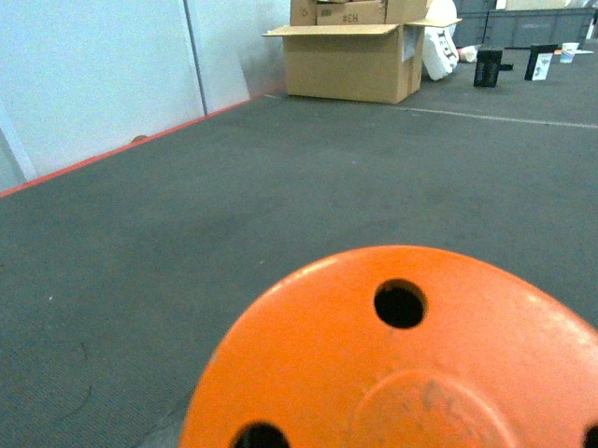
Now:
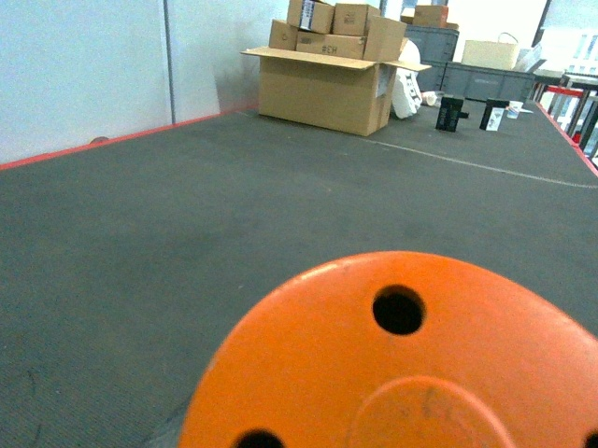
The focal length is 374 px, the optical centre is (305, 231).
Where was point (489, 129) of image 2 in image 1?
[535, 78]
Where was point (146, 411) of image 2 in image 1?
[175, 372]
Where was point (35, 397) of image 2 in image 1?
[86, 363]
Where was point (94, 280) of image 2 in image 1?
[133, 265]
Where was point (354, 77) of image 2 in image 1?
[377, 44]
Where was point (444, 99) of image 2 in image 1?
[479, 53]
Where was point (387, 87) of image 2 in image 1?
[415, 49]
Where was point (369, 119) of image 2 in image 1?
[397, 85]
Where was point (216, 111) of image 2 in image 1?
[246, 97]
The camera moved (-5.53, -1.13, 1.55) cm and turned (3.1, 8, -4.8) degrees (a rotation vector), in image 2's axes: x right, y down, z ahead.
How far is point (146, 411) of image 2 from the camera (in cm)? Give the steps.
Match in image 1: (175, 372)
Lens distortion: small
Corrected for the turn = (175, 372) rotated by (-3.1, -8, 4.8) degrees = (96, 391)
Shift in x = 96 − 146 = -50 px
Pixels from centre = 96 − 305 = -209 px
Depth = (focal length × move right − pixels from centre × move ahead) ÷ shift = (374 × (-5.53) − (-209) × 1.55) ÷ (-50) = (-2068.22 − (-323.95)) ÷ (-50) = -1744.27 ÷ (-50) = 34.9 cm
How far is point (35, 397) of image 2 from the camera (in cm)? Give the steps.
Match in image 1: (86, 363)
Lens distortion: small
Corrected for the turn = (86, 363) rotated by (-3.1, -8, 4.8) degrees = (-10, 378)
Shift in x = -10 − 35 = -45 px
Pixels from centre = -10 − 305 = -315 px
Depth = (focal length × move right − pixels from centre × move ahead) ÷ shift = (374 × (-5.53) − (-315) × 1.55) ÷ (-45) = (-2068.22 − (-488.25)) ÷ (-45) = -1579.97 ÷ (-45) = 35.1 cm
